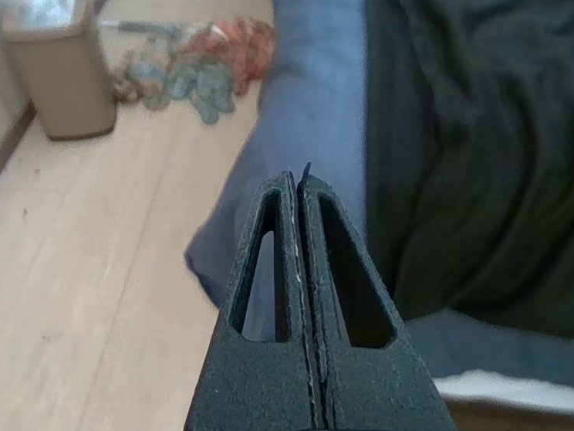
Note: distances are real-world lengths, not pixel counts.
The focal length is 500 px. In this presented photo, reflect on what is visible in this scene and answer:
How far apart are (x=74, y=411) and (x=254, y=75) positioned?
38.86 inches

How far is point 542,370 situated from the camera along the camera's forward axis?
0.464 m

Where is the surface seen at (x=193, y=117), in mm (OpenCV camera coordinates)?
(-255, -263, 1326)

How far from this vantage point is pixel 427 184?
36.9cm

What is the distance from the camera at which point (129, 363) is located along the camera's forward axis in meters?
0.909

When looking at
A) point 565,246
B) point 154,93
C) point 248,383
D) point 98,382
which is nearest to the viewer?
point 248,383

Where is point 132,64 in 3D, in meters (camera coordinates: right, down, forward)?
(-0.417, -0.403, 1.306)

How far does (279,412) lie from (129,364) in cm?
91.8

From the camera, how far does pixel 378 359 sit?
0.083 m

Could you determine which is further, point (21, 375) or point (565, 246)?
point (21, 375)

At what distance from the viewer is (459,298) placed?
385 millimetres

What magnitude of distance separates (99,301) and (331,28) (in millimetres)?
755

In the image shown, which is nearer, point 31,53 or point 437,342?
point 437,342

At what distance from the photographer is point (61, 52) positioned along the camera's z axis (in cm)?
105.3

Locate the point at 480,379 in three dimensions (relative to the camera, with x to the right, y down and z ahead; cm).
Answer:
(18.0, 15.4, 48.8)

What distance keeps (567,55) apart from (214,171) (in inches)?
35.12

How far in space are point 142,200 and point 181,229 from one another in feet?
0.431

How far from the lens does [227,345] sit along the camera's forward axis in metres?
0.082

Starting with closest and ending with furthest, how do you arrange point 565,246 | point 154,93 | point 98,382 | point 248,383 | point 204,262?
1. point 248,383
2. point 565,246
3. point 204,262
4. point 98,382
5. point 154,93

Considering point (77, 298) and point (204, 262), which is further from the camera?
point (77, 298)

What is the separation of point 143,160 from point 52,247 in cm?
30.7

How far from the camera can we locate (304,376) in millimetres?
79

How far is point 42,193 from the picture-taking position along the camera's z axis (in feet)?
3.802
